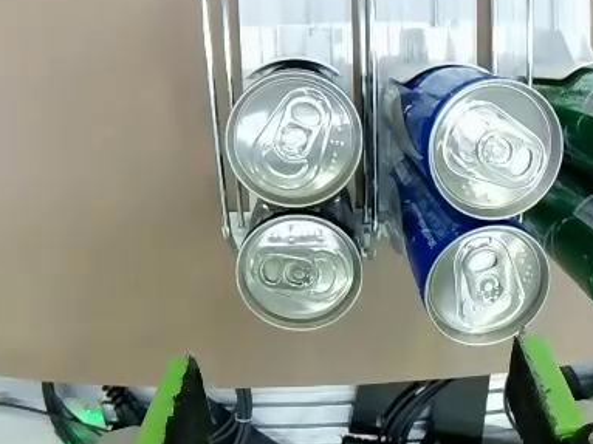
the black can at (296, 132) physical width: 2.0 in
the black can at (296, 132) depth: 8.2 in
